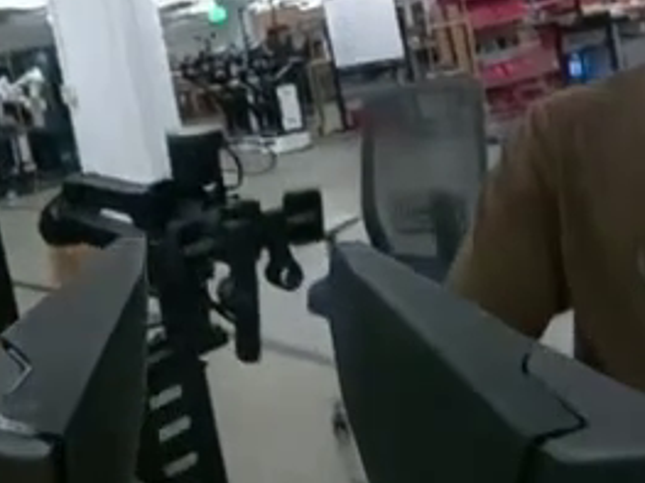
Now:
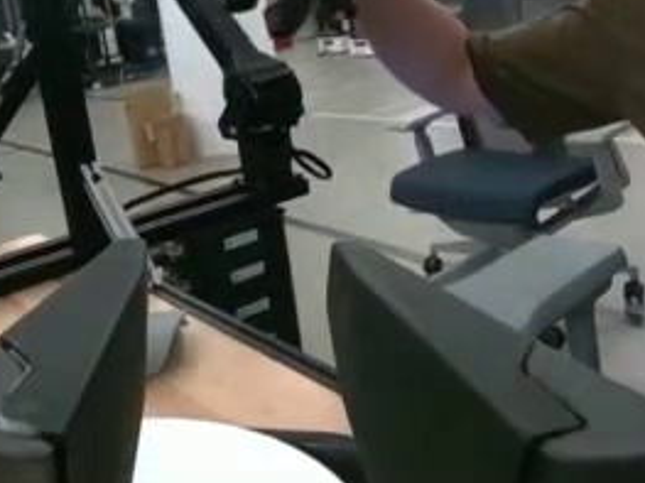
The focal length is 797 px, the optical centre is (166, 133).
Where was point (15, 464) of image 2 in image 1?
on the gripper
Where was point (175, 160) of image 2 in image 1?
hidden
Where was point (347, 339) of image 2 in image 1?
on the gripper
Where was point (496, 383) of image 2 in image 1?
on the gripper
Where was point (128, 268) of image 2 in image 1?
on the gripper
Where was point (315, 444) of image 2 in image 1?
out of view
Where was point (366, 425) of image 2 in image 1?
on the gripper
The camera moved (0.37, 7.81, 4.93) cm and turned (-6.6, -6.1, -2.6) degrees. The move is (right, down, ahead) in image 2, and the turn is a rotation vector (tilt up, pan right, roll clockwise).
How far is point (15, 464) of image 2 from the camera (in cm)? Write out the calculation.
In image 1: it moves with the camera, so can't triangulate
Depth ≈ 4.7 cm
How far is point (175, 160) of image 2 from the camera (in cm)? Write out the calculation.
In image 1: hidden, so can't triangulate
Depth ≈ 451.5 cm
